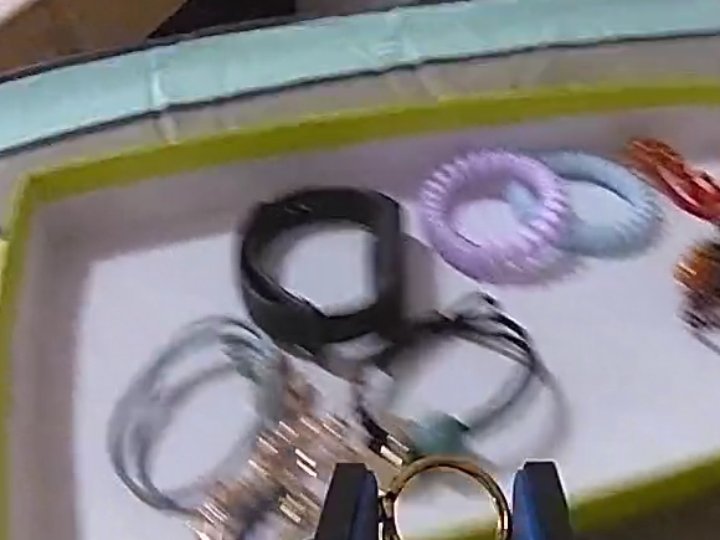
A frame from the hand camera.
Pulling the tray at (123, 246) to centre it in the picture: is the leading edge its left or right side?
right
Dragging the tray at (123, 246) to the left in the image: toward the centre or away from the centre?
away from the centre
